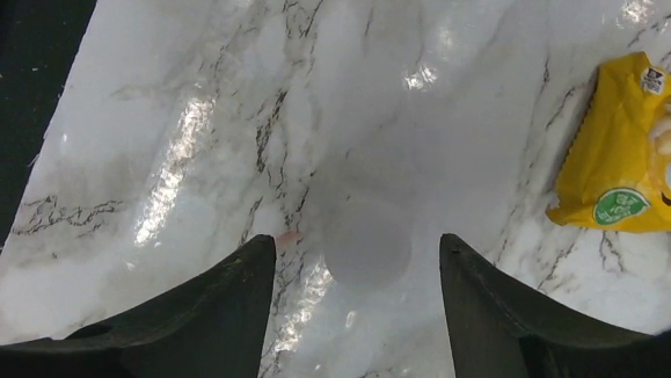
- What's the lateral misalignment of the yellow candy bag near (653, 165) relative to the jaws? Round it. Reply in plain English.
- The left-right offset of the yellow candy bag near (653, 165) with respect to the end effector is 4 inches to the right.
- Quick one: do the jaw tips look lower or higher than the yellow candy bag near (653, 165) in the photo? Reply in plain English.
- The jaw tips are lower in the photo.
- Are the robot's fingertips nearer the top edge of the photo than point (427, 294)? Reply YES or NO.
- YES.
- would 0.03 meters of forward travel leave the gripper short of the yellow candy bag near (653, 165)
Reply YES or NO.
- NO
